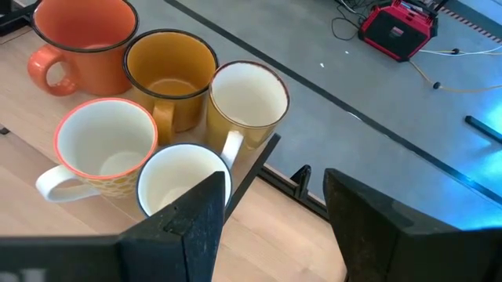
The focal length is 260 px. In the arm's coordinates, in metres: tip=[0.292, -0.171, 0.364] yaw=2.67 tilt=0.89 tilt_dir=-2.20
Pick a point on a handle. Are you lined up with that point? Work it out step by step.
Handle: pixel (58, 175)
Where the gripper would land if it went straight down: (214, 259)
Gap right in the picture: about -0.156 m
Gap up in the picture: about 0.043 m
Picture right, in the arm's axes = (cos(yaw), sin(yaw)) = (cos(2.67), sin(2.67)) = (-0.891, 0.454)
Picture up, in the arm's axes = (-sin(yaw), cos(yaw)) = (-0.454, -0.891)
Move = gap right * picture right + gap up * picture up = -0.156 * (-0.891, 0.454) + 0.043 * (-0.454, -0.891) = (0.119, -0.109) m
New position = tip + move = (0.292, -0.171) + (0.119, -0.109) = (0.411, -0.280) m
Length of the move = sqrt(0.119^2 + (-0.109)^2) = 0.161 m
Lined up (within 0.02 m)? 0.161 >= 0.02, so no
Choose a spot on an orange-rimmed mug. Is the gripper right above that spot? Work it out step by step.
Orange-rimmed mug: pixel (105, 136)
Where the gripper would land if it went straight down: (214, 259)
Gap right in the picture: about -0.145 m
Gap up in the picture: about 0.106 m
Picture right, in the arm's axes = (cos(yaw), sin(yaw)) = (cos(2.67), sin(2.67)) = (-0.891, 0.454)
Picture up, in the arm's axes = (-sin(yaw), cos(yaw)) = (-0.454, -0.891)
Move = gap right * picture right + gap up * picture up = -0.145 * (-0.891, 0.454) + 0.106 * (-0.454, -0.891) = (0.081, -0.160) m
New position = tip + move = (0.292, -0.171) + (0.081, -0.160) = (0.373, -0.331) m
Length of the move = sqrt(0.081^2 + (-0.160)^2) = 0.179 m
Lined up (within 0.02 m)? 0.179 >= 0.02, so no
